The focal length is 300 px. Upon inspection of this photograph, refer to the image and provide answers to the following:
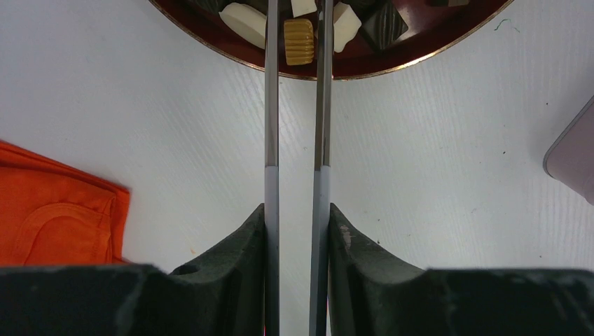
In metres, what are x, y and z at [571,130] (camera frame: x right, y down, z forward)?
(0.215, -0.031, 0.239)

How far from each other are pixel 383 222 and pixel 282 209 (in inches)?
3.86

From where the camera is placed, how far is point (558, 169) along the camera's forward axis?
0.246m

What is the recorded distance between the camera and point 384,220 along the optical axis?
0.291 metres

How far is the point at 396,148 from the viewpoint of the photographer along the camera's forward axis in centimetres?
25.6

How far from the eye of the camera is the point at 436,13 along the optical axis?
7.99 inches

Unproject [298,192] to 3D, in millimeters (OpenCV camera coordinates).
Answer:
(-3, 21, 278)

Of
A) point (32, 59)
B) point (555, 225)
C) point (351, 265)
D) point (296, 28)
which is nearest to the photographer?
point (351, 265)

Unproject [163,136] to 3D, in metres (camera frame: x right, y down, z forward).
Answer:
(-0.117, -0.027, 0.256)

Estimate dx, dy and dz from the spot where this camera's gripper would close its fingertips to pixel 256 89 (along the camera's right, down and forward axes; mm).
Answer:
(-33, -81, 87)

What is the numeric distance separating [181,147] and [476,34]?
0.245 meters

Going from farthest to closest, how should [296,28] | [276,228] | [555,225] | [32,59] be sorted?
[555,225]
[32,59]
[296,28]
[276,228]

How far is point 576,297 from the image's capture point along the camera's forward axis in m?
0.033

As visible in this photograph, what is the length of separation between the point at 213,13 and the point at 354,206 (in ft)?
0.637

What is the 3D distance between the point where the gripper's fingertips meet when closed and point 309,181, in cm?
12.4

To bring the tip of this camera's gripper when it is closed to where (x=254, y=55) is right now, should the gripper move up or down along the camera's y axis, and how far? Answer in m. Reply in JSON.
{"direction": "up", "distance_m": 0.096}

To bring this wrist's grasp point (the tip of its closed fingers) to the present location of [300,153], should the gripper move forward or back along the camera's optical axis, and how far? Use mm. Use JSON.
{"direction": "forward", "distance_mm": 111}

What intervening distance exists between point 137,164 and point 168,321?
267 millimetres

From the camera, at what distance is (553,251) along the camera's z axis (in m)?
0.305

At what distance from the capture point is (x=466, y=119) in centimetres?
24.3

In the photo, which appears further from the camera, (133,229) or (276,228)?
(133,229)

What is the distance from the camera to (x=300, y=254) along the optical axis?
12.34 inches

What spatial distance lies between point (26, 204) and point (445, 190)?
381mm

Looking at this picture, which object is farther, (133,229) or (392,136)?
(133,229)

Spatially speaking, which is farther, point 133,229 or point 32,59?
point 133,229

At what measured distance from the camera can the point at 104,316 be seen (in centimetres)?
3.1

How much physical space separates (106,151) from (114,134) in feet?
0.066
